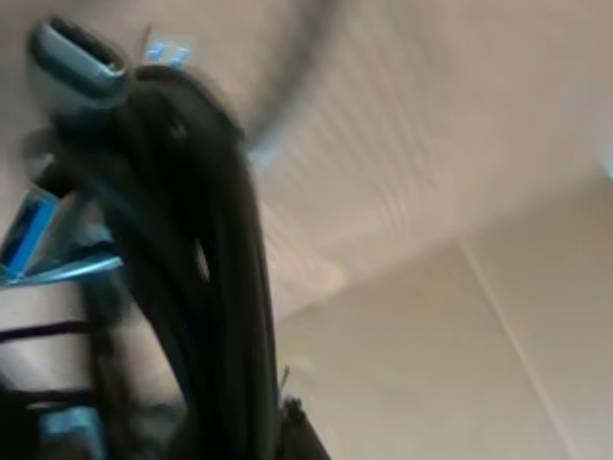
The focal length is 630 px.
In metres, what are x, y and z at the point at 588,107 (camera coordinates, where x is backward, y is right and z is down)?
(-0.541, 0.233, -0.102)

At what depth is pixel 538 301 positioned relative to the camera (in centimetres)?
86.7

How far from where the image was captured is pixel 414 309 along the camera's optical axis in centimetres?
89.6

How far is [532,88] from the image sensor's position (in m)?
0.421

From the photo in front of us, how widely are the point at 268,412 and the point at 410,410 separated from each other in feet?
2.719

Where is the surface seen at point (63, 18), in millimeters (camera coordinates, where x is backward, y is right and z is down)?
(-172, -69, -60)

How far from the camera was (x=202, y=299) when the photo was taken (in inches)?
3.67

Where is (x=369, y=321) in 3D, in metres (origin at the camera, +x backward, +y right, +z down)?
(-0.906, 0.087, 0.128)

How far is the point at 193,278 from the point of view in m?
0.095

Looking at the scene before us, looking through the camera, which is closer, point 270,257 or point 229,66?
point 229,66

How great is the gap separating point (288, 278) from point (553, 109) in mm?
301

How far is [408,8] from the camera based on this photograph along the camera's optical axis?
0.255 m

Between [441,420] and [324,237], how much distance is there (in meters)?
0.420

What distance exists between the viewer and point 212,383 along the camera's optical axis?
0.087 metres

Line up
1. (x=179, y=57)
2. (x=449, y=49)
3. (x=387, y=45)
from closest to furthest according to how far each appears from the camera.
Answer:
(x=179, y=57) → (x=387, y=45) → (x=449, y=49)

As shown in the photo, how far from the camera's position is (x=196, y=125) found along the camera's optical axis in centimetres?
10.7

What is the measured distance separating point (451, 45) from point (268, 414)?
25.7 centimetres

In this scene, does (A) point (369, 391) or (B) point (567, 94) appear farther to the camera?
(A) point (369, 391)

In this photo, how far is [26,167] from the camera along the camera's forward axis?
0.238m

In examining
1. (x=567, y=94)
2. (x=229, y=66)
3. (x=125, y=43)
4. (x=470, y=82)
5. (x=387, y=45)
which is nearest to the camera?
(x=125, y=43)

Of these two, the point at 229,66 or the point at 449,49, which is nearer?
the point at 229,66

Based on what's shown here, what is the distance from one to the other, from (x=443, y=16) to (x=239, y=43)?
0.322 feet

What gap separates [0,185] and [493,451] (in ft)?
2.517
